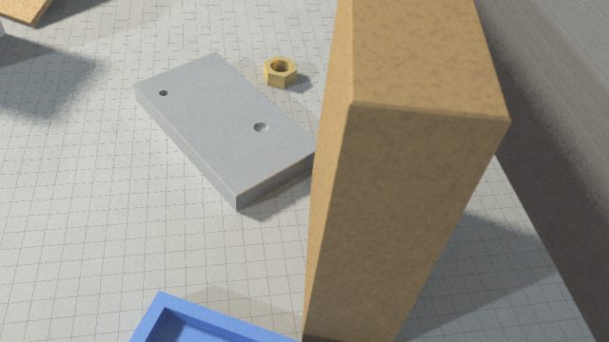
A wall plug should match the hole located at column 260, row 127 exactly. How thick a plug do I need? 8 millimeters
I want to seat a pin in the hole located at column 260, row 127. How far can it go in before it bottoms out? 3 millimeters
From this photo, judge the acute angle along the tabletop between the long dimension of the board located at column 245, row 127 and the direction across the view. 50°
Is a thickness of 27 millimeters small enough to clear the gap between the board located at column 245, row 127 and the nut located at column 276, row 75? no
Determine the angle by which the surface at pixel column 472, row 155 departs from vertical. 0°
